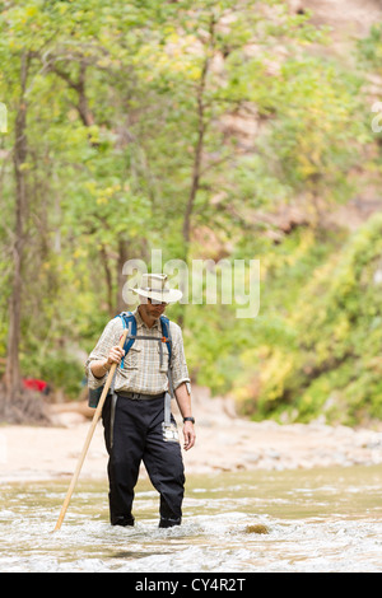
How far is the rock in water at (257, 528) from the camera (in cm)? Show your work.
Endpoints: (245, 529), (268, 529)
True size ≈ 15.2 cm
Apparent size = 268 - 245 = 23 px
Focal length ≈ 1880 px
Distance = focal length × true size / apparent size = 1880 × 15.2 / 23 = 1242.4 cm
